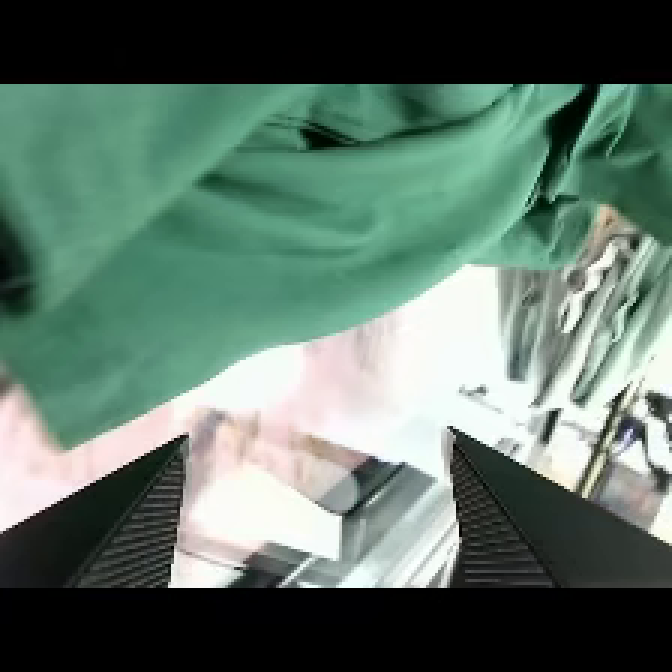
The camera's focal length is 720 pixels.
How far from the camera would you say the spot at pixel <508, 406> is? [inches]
32.1 inches from the camera.

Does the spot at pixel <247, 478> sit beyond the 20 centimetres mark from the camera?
yes

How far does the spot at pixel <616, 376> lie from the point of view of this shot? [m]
Roughly 0.911 metres from the viewpoint.

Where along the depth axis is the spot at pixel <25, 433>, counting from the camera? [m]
Its depth is about 0.231 metres.

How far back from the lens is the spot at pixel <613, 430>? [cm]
281.2 centimetres or so.

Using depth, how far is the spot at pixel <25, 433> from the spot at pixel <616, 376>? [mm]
About 831 millimetres apart.

